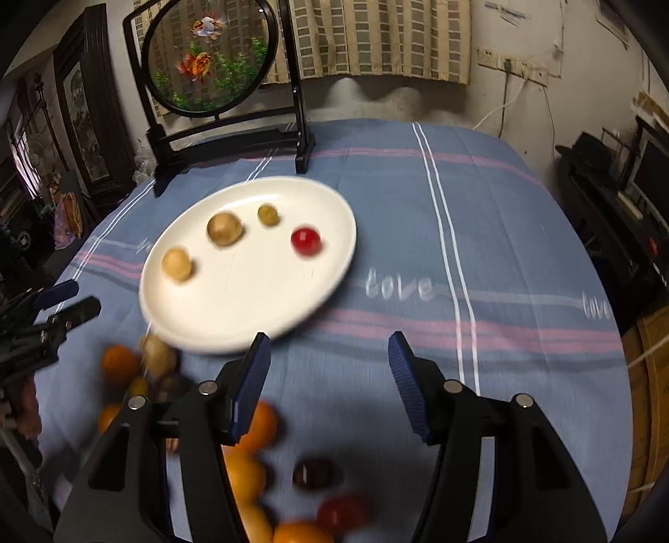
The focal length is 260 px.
If a scanner read this picture from top to bottom, which of the orange fruit at [119, 364] or the red round fruit at [305, 240] would get scanned first?
(A) the orange fruit
(B) the red round fruit

(B)

Suppose someone pokes the orange fruit at [119, 364] so it slides right in the picture; does it go away from the centre or toward the centre of the frame?
(A) away from the centre
(B) toward the centre

(B)

Pushing the orange fruit at [119, 364] rightward: does that bring it nearer the image centre?
(A) yes
(B) no

(A)

In a y-up frame laid over the photo, is the y component of the offset vector from the orange fruit at [119, 364] toward the red round fruit at [305, 240] positive or negative?
(A) positive
(B) negative

(A)

